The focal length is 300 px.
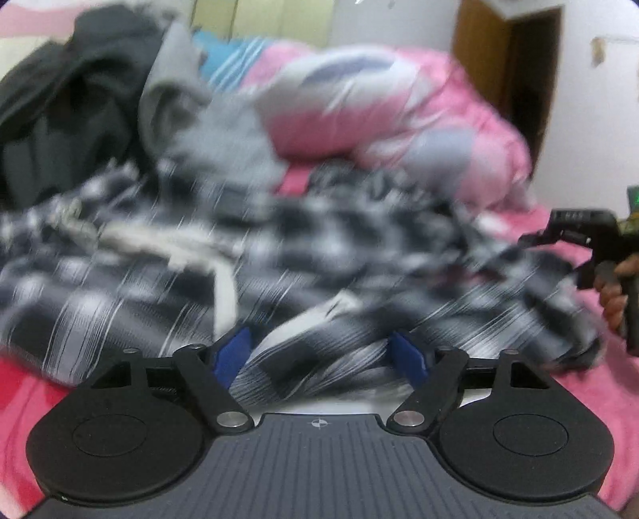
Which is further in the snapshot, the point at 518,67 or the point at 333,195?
the point at 518,67

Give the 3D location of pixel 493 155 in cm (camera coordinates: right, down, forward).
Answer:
(34.8, -22.8, 51.4)

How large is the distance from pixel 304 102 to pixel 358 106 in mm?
103

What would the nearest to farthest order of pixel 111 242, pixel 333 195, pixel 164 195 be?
pixel 111 242 < pixel 164 195 < pixel 333 195

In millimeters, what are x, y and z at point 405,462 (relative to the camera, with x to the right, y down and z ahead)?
(16, 38, 48)

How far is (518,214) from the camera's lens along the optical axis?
620mm

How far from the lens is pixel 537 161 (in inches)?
65.61

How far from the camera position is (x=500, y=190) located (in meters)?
0.52

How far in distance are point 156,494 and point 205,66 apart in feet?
2.43

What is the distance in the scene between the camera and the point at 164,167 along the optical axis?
0.30 meters

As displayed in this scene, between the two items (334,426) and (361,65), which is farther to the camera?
(361,65)

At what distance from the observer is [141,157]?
0.29m

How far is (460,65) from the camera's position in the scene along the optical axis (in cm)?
171.8

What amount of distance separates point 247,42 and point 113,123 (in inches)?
22.48

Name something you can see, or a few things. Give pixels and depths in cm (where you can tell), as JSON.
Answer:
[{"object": "black-and-white plaid shirt", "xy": [319, 246]}, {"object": "rolled pink quilt", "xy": [379, 111], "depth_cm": 50.0}, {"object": "brown door", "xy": [485, 56], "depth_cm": 171.3}, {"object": "grey garment", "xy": [179, 107], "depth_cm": 32.3}, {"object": "dark jacket", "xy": [60, 111]}]

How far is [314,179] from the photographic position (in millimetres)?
423

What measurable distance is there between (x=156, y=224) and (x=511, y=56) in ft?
9.74

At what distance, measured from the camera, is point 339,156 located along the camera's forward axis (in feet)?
1.85
